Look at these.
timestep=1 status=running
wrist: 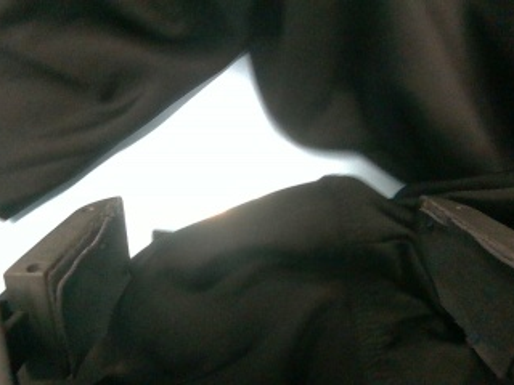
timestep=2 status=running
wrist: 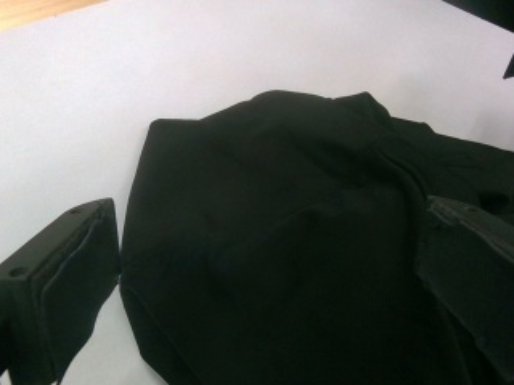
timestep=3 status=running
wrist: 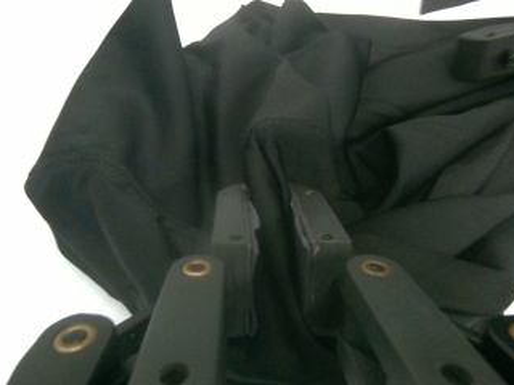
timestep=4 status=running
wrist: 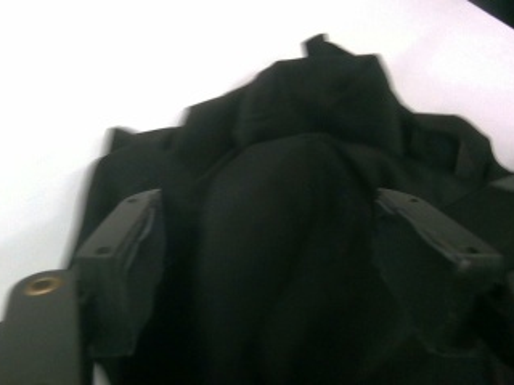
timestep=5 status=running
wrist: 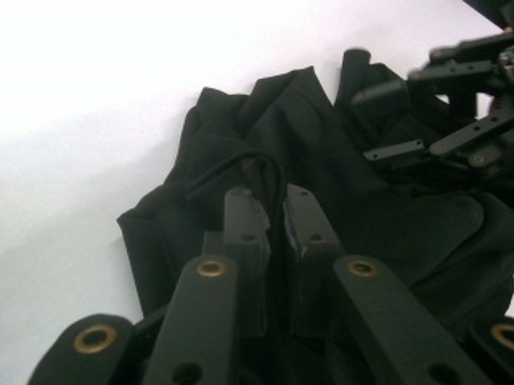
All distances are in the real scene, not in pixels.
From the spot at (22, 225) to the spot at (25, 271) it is 24 millimeters.
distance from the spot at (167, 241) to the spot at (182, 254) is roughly 10 millimeters
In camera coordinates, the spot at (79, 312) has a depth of 154 millimeters.
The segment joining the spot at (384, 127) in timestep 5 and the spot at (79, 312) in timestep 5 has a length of 229 millimeters.
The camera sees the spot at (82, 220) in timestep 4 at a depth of 154 millimeters.
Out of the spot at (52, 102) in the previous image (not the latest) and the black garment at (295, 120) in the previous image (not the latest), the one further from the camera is the black garment at (295, 120) in the previous image (not the latest).
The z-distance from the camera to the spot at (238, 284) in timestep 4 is 138 millimeters.
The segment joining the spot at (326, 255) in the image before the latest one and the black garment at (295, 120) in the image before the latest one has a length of 91 millimeters.
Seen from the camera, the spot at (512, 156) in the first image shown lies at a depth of 107 millimeters.
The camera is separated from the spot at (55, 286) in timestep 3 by 138 millimeters.
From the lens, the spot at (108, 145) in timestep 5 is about 203 millimeters away.
